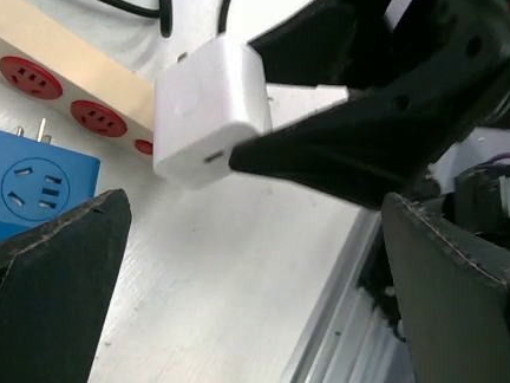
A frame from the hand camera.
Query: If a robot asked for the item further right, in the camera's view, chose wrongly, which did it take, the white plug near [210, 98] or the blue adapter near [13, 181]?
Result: the blue adapter
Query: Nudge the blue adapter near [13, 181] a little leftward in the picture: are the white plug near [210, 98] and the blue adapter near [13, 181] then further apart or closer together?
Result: further apart
